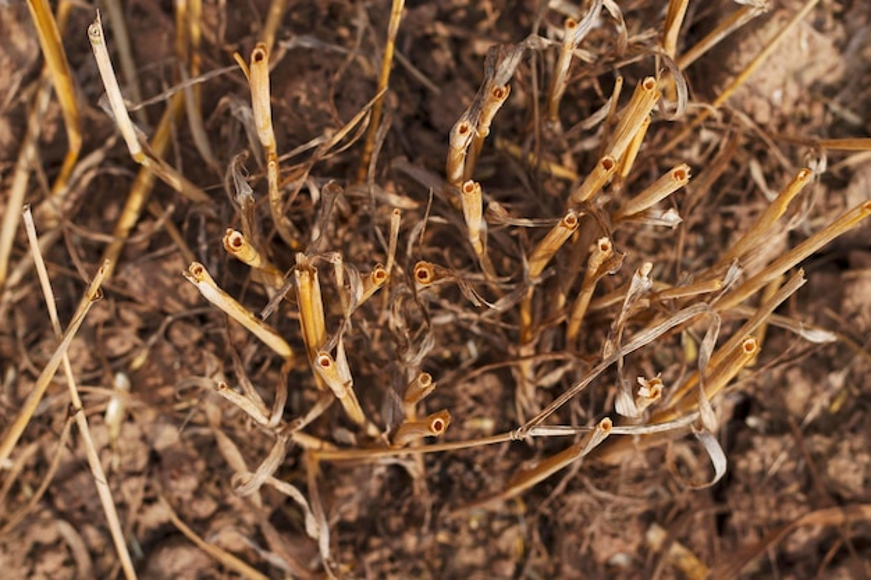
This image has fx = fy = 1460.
Kindly provide the distance between the dry wheat stem located at x=612, y=359 and the cut wheat stalk located at x=267, y=139. Round it.
9 centimetres
Quick one: depth of the dry wheat stem located at x=612, y=359? Round it.
30 centimetres
How much distance separates the camera from the cut wheat stalk located at x=267, y=139? Round it.
31 centimetres
In terms of distance to the camera, which is greater: the bent straw located at x=128, y=124 or the point at x=657, y=160?
the point at x=657, y=160
Is the golden straw located at x=237, y=310 more remote from the camera than the point at x=842, y=270?
no
Camera-to-point at x=746, y=100 range? Round it.
37 centimetres
How far is the golden straw located at x=237, y=310 away from the point at x=657, y=160? Round it.
12 centimetres
